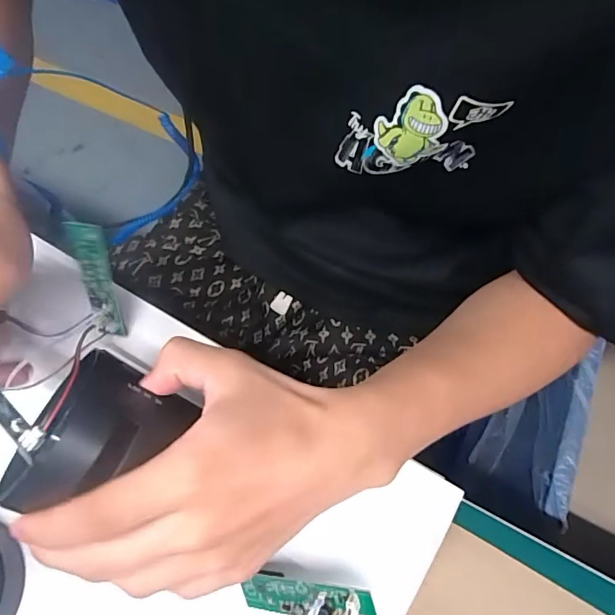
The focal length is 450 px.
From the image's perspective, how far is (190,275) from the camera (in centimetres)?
42.6

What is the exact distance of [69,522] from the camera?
0.177 metres

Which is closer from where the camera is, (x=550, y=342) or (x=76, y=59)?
(x=550, y=342)

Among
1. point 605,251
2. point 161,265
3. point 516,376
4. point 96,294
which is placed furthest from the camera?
point 161,265

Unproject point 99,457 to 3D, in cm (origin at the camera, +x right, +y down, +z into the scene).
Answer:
(-8.6, 6.2, 18.6)

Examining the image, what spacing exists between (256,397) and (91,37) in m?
0.469

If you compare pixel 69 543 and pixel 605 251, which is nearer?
pixel 69 543

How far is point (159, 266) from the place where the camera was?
41.1 centimetres

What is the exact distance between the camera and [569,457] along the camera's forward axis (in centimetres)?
44.8

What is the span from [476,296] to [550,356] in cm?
6.2

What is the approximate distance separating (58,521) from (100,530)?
1.7 centimetres

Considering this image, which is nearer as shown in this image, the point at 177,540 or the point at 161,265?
the point at 177,540

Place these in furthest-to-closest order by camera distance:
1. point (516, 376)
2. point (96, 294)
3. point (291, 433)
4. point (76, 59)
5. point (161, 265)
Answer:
point (76, 59), point (161, 265), point (96, 294), point (516, 376), point (291, 433)

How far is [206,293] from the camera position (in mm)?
428

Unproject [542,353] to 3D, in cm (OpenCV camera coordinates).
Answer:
(13.9, 2.7, 26.8)

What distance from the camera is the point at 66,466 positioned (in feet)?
0.594

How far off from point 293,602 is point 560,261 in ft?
0.741

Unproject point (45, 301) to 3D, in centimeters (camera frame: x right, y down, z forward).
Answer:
(-19.2, -0.4, 33.0)

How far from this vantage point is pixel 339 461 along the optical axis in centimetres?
20.8

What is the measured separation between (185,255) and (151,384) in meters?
0.231

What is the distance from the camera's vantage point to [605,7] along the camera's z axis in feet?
0.596

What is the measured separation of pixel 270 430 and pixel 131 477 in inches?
2.31

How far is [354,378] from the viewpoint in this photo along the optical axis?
409 mm
